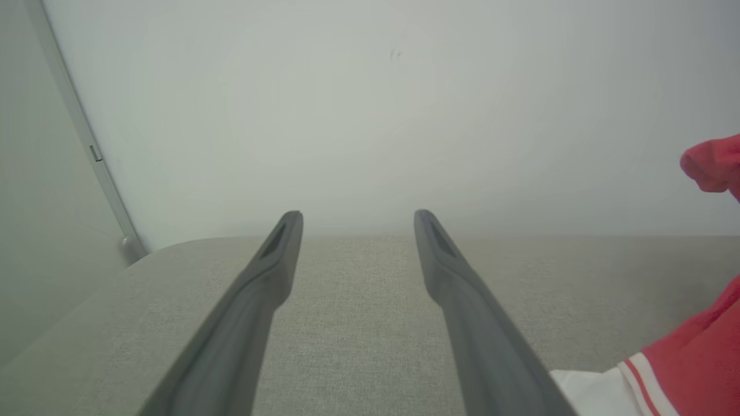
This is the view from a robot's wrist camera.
Input: I need the depth offset of the surface at 656,70 relative to the surface at 668,251, please.
Output: 4.4 inches.
Input: What distance is the surface at 483,91 from the camera at?
Output: 19.7 inches.
Input: Distance of the surface at 656,70 relative to the surface at 483,91?
Output: 11.9 inches.
Input: Checking: how far is the surface at 170,55 from my camera right now?
Output: 20.5 inches.
Input: How much distance separates the camera from the surface at 311,41?
Output: 19.5 inches.
Input: The surface at 650,81 — depth?
Output: 18.5 inches.
